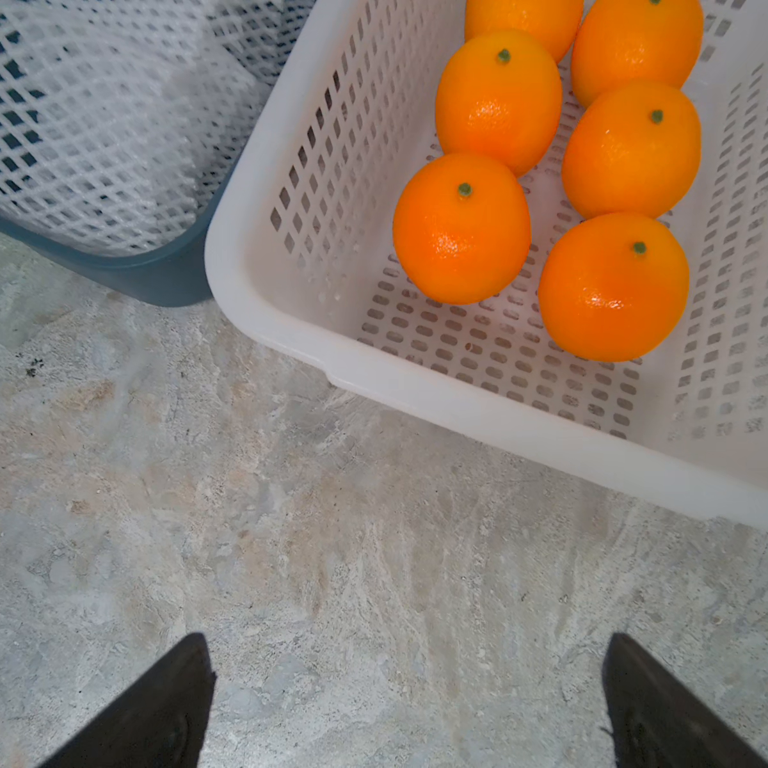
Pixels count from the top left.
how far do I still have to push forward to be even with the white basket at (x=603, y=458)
2.7 in
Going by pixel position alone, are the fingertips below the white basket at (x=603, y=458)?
yes
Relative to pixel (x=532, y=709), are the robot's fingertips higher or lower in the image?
higher
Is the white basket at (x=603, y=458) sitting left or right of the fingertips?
right
